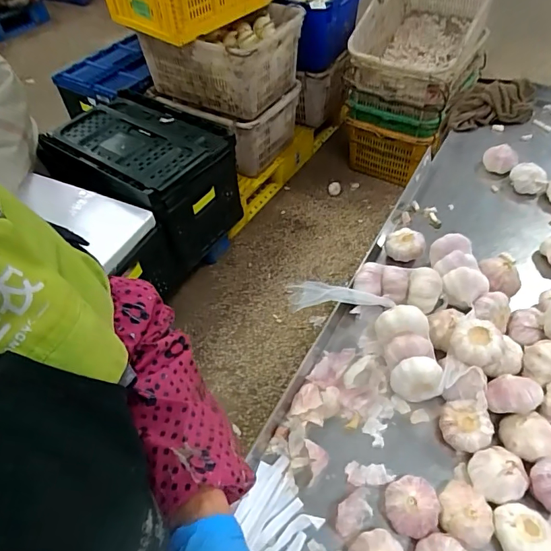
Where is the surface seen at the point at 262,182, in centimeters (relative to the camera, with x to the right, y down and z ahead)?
(-6.0, -42.3, 198.7)

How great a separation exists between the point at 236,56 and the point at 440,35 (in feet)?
3.212

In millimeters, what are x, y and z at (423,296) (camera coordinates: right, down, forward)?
(202, 29, 599)

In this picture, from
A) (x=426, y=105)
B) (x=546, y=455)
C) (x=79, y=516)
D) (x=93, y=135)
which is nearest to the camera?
(x=79, y=516)

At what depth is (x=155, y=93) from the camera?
1.887 metres

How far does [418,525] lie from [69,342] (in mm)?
391

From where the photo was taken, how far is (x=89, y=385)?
248 mm

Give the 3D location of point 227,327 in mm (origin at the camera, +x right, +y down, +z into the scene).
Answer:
(-184, 197, 1670)

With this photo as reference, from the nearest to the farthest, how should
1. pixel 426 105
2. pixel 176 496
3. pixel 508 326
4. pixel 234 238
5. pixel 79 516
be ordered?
pixel 79 516
pixel 176 496
pixel 508 326
pixel 426 105
pixel 234 238

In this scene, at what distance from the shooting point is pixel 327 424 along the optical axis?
54.5 centimetres

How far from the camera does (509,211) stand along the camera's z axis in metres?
0.765

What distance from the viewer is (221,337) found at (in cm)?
164.2

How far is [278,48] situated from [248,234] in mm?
747

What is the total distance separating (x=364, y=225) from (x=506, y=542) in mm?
1616

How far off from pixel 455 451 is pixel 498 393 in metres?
0.085

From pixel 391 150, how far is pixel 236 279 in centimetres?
90.0

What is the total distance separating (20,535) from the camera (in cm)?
17.9

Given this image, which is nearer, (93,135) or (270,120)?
(93,135)

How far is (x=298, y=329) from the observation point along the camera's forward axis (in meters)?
1.640

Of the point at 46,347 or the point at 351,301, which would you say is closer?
the point at 46,347

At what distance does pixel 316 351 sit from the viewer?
60.4 cm

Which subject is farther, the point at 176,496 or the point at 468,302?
the point at 468,302

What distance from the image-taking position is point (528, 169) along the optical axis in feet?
2.524
